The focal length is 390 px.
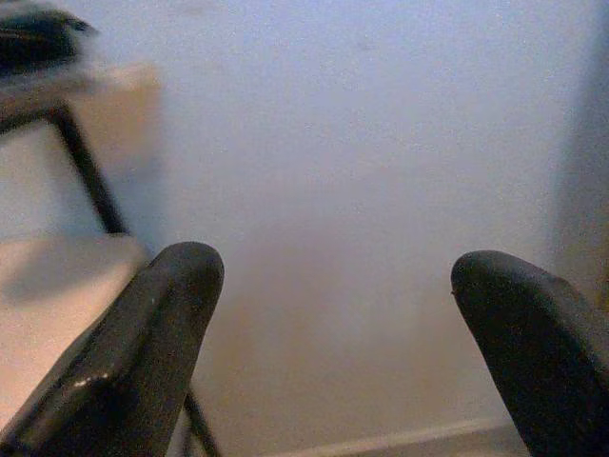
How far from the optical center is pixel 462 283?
0.10m

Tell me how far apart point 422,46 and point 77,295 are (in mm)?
452

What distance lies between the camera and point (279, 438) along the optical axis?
799 millimetres

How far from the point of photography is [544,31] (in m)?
0.44

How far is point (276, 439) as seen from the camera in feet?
2.62

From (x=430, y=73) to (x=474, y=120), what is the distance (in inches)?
3.40

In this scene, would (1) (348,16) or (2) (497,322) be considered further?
(1) (348,16)

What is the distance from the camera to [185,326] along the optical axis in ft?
0.26

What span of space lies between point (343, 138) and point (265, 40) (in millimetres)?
146

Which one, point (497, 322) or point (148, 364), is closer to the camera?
point (148, 364)

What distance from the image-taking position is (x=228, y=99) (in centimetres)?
45.4

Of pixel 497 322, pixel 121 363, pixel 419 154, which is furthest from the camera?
pixel 419 154

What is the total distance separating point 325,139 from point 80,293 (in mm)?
321

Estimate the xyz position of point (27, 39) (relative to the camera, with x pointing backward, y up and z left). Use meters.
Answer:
(-0.267, 0.132, 0.196)

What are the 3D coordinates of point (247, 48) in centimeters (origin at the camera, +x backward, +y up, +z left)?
(-42.8, 20.1, 6.7)

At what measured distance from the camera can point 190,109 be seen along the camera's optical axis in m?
0.45

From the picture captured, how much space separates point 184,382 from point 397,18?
0.45 meters

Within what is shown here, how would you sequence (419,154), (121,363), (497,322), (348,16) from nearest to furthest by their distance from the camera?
(121,363), (497,322), (348,16), (419,154)

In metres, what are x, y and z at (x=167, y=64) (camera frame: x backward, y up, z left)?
(-0.426, 0.183, 0.156)

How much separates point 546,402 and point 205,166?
1.541 ft

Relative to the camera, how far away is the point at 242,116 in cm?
46.5

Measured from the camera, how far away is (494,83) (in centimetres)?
46.8
